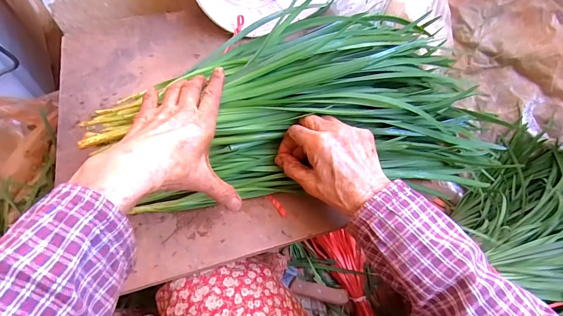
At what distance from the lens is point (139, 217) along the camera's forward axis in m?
0.369

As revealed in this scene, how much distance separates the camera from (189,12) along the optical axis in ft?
1.810

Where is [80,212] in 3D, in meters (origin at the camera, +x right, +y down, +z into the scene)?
(-0.126, 0.034, 0.207)

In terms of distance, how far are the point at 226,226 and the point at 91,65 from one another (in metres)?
0.329

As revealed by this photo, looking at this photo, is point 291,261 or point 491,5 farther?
point 491,5

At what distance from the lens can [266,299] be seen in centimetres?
36.8

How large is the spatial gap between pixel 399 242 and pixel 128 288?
0.269 m

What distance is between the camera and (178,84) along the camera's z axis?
0.343 meters

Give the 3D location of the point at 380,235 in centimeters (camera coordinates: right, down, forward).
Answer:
(8.7, 6.8, 28.0)

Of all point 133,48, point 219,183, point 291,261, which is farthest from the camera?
point 291,261

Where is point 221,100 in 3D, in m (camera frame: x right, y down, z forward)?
(-0.063, -0.061, 0.342)

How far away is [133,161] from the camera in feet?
0.787

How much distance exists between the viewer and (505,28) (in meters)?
0.778

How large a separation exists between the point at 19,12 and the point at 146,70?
2.463 ft

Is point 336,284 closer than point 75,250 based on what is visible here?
No

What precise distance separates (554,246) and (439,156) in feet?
1.022

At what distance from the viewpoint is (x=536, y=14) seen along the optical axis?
75.6 cm

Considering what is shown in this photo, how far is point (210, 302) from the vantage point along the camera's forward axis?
337 millimetres

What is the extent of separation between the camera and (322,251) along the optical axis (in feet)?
2.288

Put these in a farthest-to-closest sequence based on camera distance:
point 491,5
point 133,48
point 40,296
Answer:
point 491,5, point 133,48, point 40,296

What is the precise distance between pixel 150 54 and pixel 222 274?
351mm

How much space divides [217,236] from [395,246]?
18.9 centimetres
